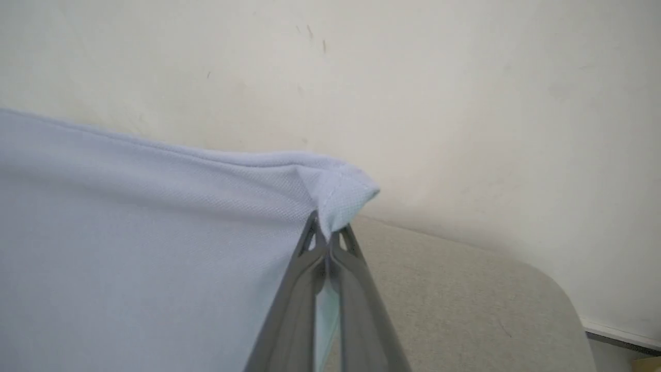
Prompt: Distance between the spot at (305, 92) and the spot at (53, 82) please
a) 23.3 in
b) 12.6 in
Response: a

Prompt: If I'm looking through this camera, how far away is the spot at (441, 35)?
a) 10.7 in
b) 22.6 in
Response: a

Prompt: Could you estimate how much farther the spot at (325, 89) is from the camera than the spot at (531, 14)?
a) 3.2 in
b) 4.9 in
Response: b

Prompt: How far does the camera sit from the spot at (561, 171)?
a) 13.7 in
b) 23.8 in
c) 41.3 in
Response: a

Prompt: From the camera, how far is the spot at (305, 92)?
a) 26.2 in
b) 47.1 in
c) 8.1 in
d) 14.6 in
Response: d

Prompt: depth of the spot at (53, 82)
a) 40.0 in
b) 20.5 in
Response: b

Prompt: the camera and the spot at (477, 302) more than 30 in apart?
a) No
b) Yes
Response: a

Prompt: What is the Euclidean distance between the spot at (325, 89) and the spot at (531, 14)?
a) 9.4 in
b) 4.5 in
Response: a

